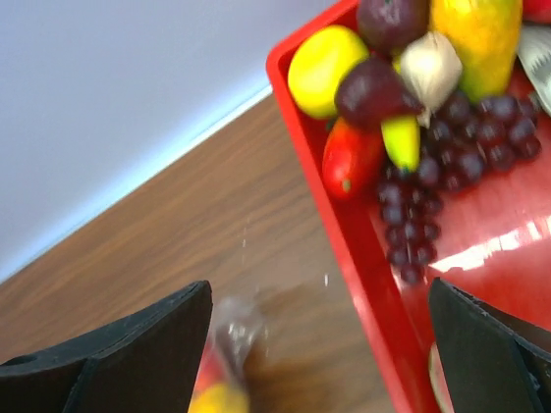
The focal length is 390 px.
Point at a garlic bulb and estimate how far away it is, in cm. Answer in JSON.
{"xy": [430, 68], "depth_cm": 27.3}
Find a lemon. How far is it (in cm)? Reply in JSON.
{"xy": [335, 49], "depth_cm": 30.7}
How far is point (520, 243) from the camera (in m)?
0.326
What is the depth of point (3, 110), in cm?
35.9
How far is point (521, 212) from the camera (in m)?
0.327
